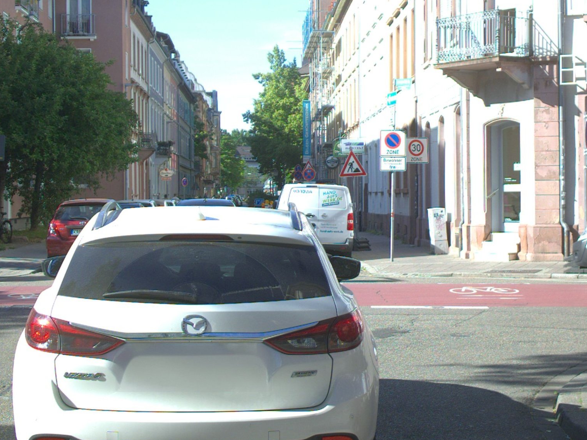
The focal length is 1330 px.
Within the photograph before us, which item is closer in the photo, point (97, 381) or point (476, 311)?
point (97, 381)

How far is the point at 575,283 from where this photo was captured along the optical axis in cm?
2171

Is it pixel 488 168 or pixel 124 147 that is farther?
pixel 124 147

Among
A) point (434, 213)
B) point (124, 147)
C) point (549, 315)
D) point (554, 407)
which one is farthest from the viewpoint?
point (124, 147)

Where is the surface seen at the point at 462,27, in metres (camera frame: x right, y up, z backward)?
(3.66, 4.13, -28.67)

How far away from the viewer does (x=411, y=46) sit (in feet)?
147

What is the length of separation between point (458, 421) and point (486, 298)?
9.39m

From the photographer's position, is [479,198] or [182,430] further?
[479,198]

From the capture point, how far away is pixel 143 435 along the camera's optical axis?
5.73m

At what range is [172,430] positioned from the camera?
5.78 meters

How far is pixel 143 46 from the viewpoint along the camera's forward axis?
70792 mm

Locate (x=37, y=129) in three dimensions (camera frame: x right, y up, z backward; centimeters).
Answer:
(-782, 276, -4049)

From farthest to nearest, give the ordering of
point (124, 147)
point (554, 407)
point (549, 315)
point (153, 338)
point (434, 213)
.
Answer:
point (124, 147)
point (434, 213)
point (549, 315)
point (554, 407)
point (153, 338)

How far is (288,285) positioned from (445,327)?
29.1 feet

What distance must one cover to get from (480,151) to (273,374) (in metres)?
24.0

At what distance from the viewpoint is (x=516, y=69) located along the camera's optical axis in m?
27.3

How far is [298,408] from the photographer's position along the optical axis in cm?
588

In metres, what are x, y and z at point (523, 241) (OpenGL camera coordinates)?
(4.96, -0.47, -28.63)

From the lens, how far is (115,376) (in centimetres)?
582

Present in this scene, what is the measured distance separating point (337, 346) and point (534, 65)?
22.6 meters

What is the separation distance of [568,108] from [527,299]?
33.7 ft

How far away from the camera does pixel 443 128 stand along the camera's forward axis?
35.9 m

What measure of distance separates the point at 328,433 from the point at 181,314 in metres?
0.83
